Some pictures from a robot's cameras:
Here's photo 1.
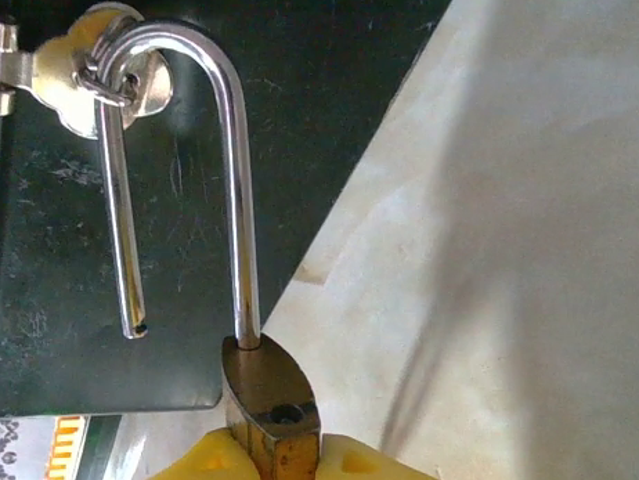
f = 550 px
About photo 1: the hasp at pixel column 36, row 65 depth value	8.5 centimeters
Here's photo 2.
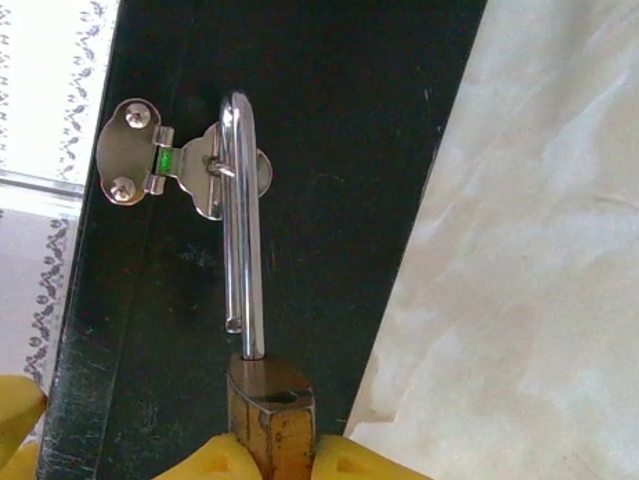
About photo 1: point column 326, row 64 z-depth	10.7 centimeters
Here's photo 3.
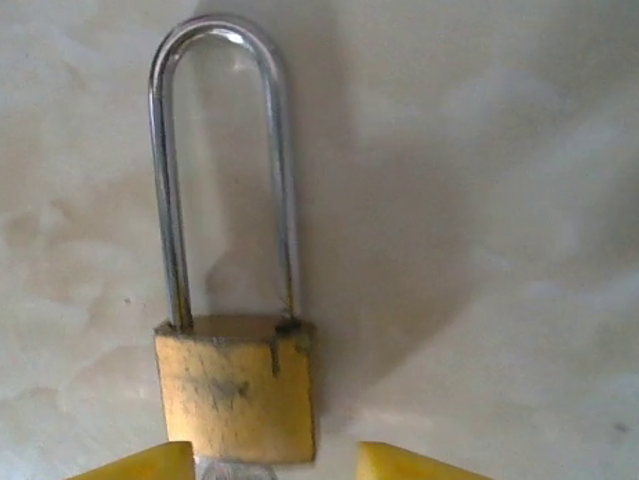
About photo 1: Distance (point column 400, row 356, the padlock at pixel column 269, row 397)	3.2 centimeters
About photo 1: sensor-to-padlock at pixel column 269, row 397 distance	8.4 centimeters
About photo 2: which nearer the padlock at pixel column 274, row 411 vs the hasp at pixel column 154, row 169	The padlock
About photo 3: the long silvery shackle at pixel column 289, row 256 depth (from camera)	10.2 centimeters
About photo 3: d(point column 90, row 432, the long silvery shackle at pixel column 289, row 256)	6.4 centimeters
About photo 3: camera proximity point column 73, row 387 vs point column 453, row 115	Point column 453, row 115
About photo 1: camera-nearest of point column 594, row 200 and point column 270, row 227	Point column 594, row 200
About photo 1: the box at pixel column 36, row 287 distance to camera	12.4 centimeters
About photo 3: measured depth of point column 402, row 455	8.5 centimeters
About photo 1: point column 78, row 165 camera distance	10.5 centimeters
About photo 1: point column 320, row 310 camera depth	13.1 centimeters
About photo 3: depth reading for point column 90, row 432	11.8 centimeters
